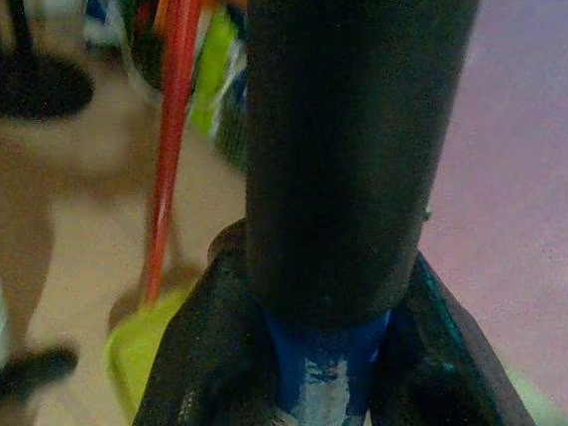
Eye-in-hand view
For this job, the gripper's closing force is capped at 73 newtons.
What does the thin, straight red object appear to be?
It appears to be a pole or stick, much like a long handle.
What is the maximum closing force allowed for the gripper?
The closing force may be at most 73 newtons.
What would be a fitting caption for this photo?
A close-up of a black and blue shaft between dark gripper fingers, above a blurry, cluttered floor.
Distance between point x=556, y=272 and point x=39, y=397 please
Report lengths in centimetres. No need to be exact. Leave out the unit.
79
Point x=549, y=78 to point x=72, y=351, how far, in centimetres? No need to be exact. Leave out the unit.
82
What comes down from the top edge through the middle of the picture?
It is a thick black cylinder that looks like a grip, with a worn blue part below it.
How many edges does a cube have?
A cube has 12 edges.
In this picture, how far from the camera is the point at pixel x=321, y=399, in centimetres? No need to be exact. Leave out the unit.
7
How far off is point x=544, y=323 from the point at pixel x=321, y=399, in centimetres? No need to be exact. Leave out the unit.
45
